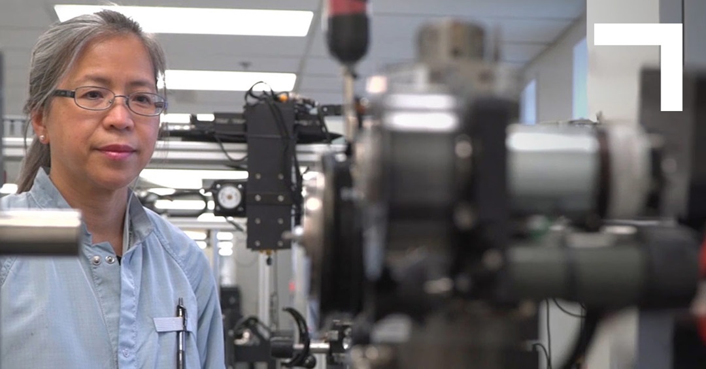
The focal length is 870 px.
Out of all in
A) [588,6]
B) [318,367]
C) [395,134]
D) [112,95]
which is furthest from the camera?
[318,367]

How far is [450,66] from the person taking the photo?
1.65 ft

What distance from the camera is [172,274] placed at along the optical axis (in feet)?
4.47

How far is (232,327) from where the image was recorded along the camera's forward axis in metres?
4.18

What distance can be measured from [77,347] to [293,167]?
4.17 feet

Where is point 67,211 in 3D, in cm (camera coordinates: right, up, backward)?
(-17, -2, -52)

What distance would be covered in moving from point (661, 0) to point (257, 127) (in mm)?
1095

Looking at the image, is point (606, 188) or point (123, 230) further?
point (123, 230)

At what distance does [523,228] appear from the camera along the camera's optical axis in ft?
1.68

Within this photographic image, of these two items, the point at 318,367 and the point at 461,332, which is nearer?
the point at 461,332

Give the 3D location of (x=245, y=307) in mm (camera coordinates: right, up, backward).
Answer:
(-739, -849, -5977)

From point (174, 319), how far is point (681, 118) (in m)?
0.94

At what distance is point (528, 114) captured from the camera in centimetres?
59

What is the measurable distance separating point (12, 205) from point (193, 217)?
7.99 feet

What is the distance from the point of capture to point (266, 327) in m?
3.25

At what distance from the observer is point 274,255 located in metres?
3.54

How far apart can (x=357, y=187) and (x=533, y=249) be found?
111mm

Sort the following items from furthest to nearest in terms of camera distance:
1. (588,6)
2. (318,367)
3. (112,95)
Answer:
(318,367) > (588,6) > (112,95)

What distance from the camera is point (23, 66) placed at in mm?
5066

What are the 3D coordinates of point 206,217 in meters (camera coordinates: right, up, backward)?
(-0.93, -0.21, -5.54)

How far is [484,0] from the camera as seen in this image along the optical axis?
3.90 m

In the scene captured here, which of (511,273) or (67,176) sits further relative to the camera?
(67,176)

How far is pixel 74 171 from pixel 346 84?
2.57 feet
